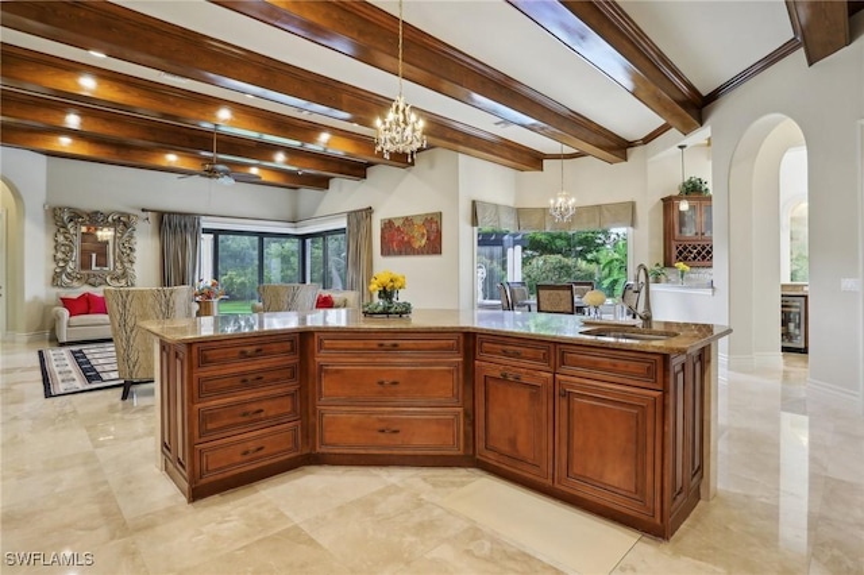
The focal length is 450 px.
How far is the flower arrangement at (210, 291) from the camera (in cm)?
498.0
